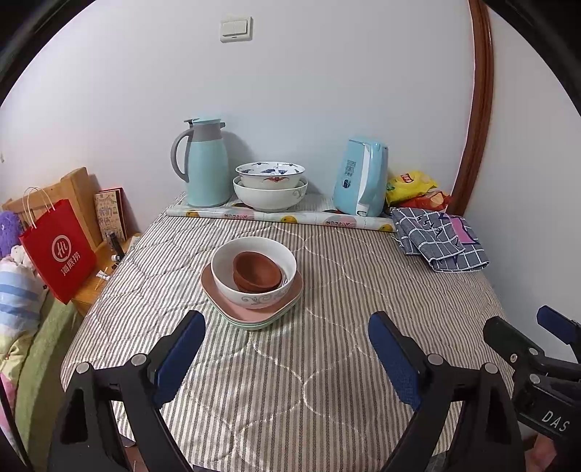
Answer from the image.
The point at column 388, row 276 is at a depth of 0.41 m.
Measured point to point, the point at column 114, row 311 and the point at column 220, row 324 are 0.20 m apart.
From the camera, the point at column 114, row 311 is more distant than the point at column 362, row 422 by 0.09 m.
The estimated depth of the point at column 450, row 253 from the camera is 0.44 m.
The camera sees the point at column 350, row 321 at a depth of 0.33 m.
